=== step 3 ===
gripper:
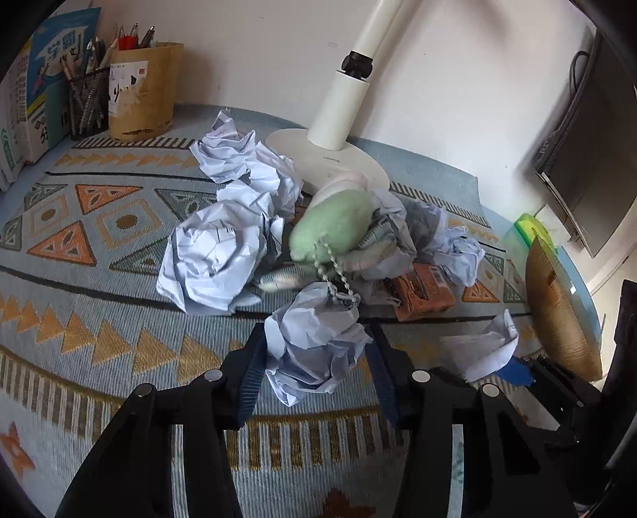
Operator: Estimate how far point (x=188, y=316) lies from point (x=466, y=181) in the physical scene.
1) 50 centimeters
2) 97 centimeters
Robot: 1) 50 centimeters
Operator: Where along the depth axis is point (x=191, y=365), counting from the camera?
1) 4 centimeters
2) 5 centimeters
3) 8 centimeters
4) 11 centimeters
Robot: 4) 11 centimeters
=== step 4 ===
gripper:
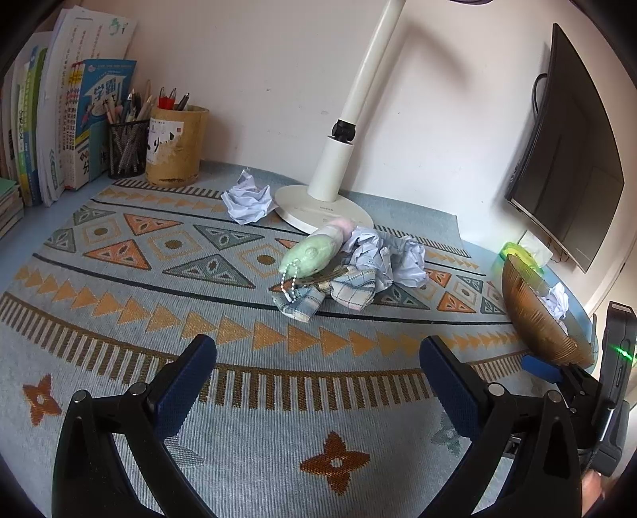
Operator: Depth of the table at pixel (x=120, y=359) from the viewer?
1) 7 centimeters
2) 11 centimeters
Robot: 2) 11 centimeters
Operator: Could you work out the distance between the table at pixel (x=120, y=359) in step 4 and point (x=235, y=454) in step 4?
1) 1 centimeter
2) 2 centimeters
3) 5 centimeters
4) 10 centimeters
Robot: 4) 10 centimeters
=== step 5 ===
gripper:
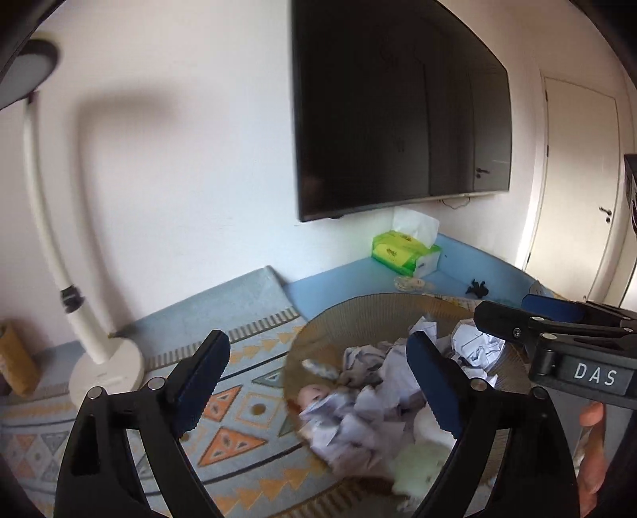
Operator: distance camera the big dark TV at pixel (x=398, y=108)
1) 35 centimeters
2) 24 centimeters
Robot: 1) 35 centimeters
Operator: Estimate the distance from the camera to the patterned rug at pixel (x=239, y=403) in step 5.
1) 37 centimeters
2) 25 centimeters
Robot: 2) 25 centimeters
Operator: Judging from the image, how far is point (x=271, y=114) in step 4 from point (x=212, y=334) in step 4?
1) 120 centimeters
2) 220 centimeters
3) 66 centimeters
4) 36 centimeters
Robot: 4) 36 centimeters
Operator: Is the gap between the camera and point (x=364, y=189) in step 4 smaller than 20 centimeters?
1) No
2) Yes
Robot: 1) No
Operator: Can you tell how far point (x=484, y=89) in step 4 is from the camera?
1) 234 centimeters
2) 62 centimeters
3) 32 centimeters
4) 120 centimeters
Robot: 3) 32 centimeters
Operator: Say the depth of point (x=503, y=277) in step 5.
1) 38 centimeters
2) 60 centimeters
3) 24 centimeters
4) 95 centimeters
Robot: 1) 38 centimeters
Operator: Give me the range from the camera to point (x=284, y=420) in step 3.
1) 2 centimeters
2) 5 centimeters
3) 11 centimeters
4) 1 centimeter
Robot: 3) 11 centimeters
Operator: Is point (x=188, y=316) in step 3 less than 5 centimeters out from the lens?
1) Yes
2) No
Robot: 2) No
